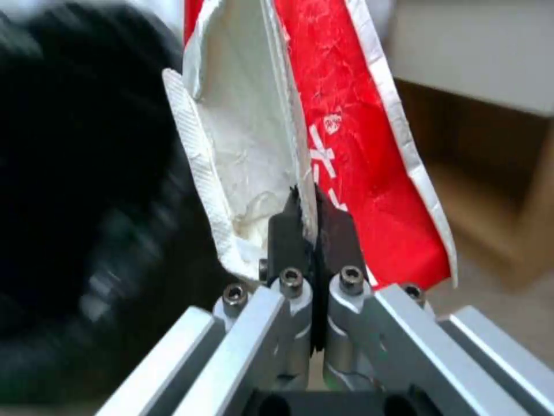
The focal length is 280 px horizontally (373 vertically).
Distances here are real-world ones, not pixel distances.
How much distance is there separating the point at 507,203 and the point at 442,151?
288mm

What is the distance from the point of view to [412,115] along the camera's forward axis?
82.7 cm

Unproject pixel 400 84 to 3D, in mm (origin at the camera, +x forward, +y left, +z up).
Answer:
(771, -338, 258)

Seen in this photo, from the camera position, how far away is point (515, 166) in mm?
787

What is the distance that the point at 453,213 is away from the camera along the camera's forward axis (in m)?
0.662

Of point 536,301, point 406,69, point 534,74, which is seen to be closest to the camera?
point 534,74

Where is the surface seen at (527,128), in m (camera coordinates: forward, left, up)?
(0.750, -0.668, 0.162)

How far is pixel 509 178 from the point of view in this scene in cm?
75.9

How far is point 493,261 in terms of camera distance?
0.596m

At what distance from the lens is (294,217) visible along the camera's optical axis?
4.88 inches

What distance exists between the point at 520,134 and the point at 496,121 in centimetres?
6.8

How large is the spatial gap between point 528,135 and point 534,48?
0.380 m

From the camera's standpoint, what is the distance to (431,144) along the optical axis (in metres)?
0.911

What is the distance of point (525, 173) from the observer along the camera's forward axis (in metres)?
0.767

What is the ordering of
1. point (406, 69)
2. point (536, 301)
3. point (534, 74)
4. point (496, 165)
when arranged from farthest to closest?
1. point (496, 165)
2. point (406, 69)
3. point (536, 301)
4. point (534, 74)

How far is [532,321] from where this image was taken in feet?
1.709

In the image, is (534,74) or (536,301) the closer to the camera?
(534,74)

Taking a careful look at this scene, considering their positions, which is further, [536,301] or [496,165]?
[496,165]

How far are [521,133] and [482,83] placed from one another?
34.9 centimetres

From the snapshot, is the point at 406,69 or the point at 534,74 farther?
the point at 406,69

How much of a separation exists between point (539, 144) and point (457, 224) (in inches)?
12.32

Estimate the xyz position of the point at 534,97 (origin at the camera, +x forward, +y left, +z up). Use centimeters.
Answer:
(47.3, -43.2, 14.1)

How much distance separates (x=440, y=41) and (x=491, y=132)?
376 mm
